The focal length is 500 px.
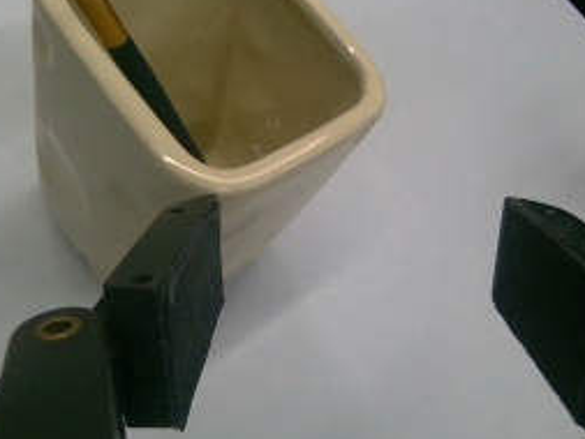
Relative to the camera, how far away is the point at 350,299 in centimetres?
24.6

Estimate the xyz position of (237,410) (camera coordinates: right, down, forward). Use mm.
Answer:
(-22, 77, 202)

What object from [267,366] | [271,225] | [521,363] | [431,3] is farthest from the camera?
[431,3]

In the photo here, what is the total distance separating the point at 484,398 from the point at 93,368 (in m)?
0.236

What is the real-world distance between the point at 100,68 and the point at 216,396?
13.5 centimetres

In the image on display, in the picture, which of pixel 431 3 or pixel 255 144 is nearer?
pixel 255 144

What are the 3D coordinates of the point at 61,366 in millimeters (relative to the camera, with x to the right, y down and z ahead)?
(-28, 18, 62)

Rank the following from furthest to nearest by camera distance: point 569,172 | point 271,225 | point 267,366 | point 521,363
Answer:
point 569,172, point 521,363, point 267,366, point 271,225

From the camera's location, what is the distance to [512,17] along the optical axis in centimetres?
45.1

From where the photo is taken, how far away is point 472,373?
25.4 centimetres

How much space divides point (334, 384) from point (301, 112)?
4.73 inches

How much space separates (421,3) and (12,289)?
0.358 m

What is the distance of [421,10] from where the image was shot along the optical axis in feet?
1.302

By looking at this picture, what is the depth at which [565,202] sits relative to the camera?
0.352 meters

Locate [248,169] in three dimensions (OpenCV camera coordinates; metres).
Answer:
(-0.010, -0.012, 0.122)

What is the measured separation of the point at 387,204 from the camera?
28.5 cm

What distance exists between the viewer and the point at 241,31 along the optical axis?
189mm

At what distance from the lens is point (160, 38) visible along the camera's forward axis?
0.584 ft

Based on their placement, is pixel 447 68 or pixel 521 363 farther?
pixel 447 68

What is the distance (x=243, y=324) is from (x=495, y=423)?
5.45 inches

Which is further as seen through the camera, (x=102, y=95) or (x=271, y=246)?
(x=271, y=246)

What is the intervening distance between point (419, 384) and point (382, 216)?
0.092 metres

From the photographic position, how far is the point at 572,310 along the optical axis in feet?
0.254
